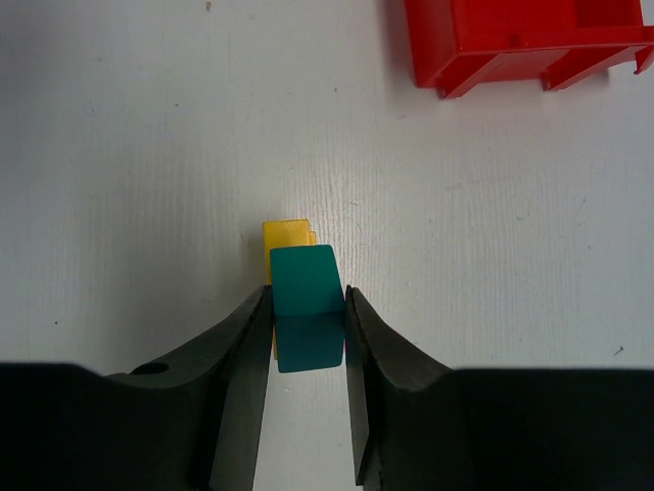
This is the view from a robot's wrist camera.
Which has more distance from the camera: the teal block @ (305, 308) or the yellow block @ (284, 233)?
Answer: The yellow block
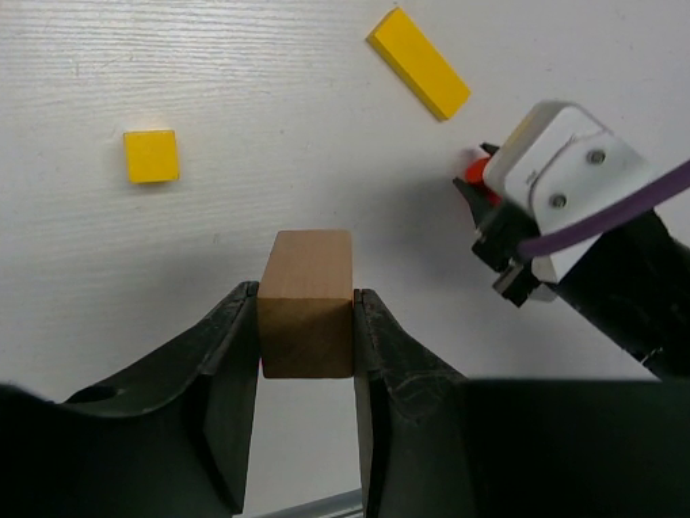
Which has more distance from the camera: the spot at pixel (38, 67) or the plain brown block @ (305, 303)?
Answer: The spot at pixel (38, 67)
